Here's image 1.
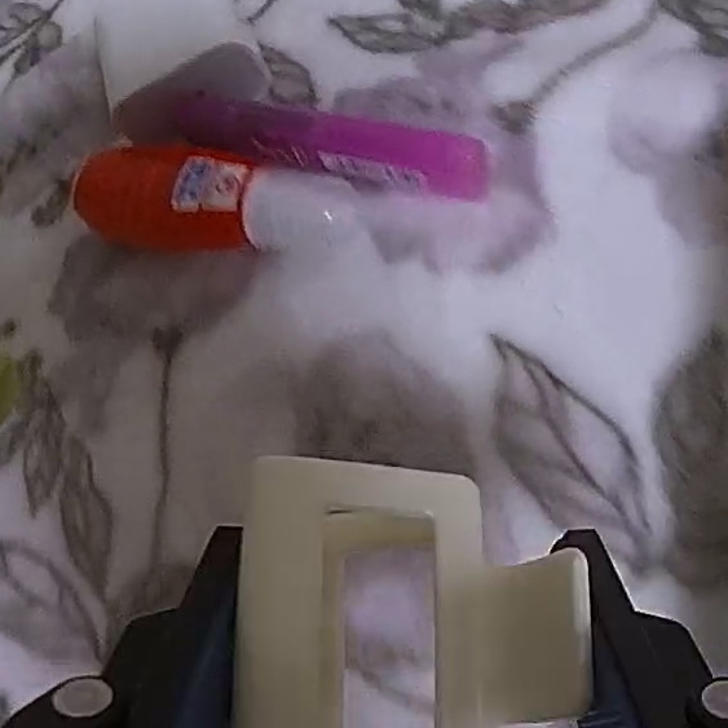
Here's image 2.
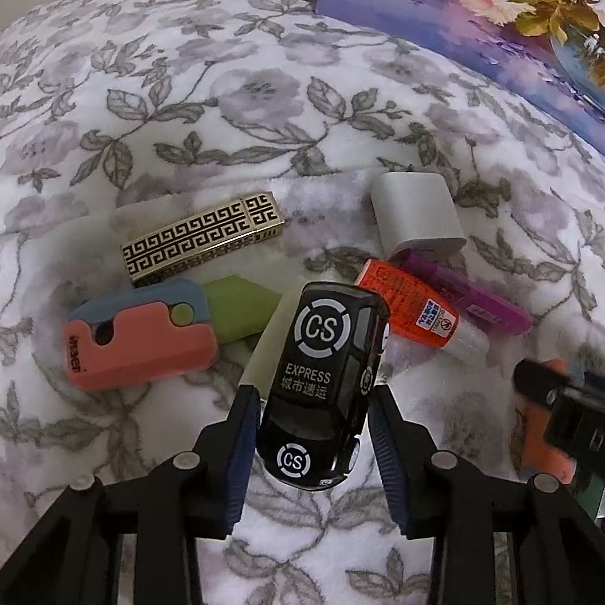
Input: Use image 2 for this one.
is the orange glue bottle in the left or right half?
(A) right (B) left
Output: A
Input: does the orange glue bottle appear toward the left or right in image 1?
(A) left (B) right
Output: A
